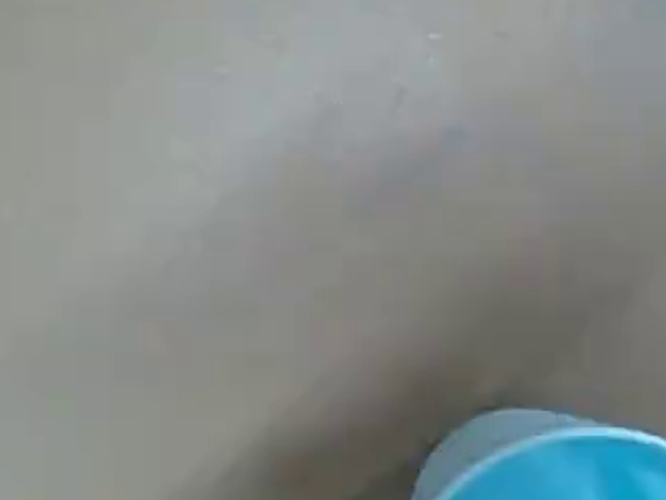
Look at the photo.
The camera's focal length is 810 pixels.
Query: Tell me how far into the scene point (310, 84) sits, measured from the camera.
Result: about 22.0 cm
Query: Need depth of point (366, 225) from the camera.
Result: about 22.2 cm
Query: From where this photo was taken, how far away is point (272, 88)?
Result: about 22.1 cm
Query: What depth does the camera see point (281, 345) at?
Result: about 22.6 cm
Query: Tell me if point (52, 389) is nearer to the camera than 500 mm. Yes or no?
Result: yes
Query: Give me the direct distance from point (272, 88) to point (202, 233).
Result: about 4.3 cm
